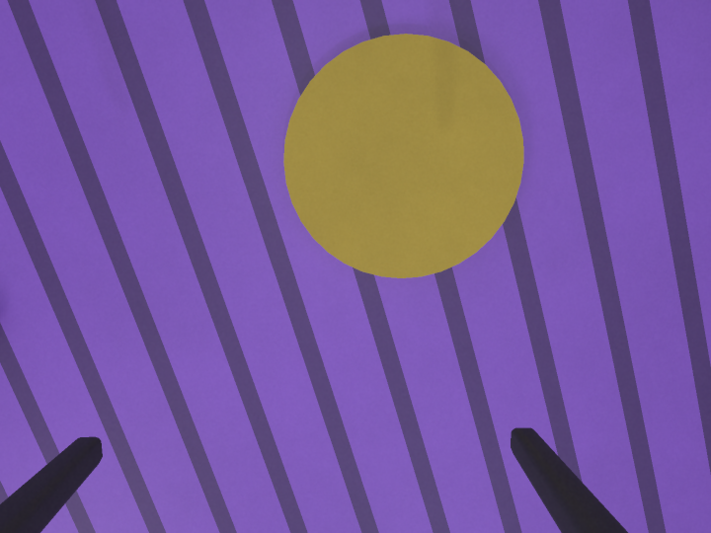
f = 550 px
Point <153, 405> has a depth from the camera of two hundred twenty-eight millimetres.
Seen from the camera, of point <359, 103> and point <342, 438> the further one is point <342, 438>.
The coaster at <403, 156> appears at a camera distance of two hundred one millimetres.
